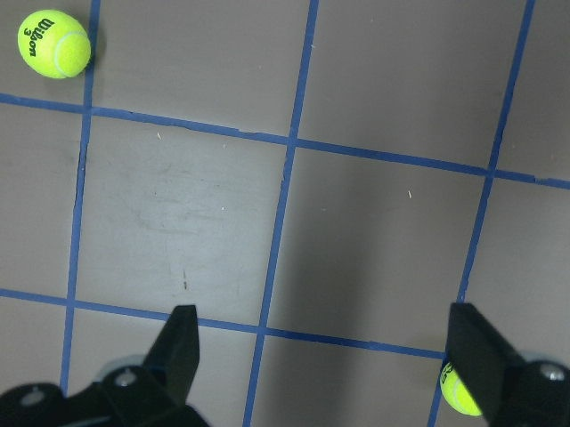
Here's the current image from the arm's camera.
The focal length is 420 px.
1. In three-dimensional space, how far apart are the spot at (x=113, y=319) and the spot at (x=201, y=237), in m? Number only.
0.15
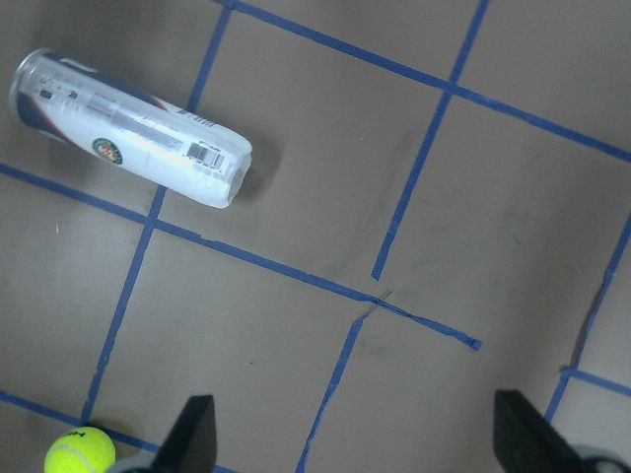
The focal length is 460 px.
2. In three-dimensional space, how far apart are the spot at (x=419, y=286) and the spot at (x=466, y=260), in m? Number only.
0.06
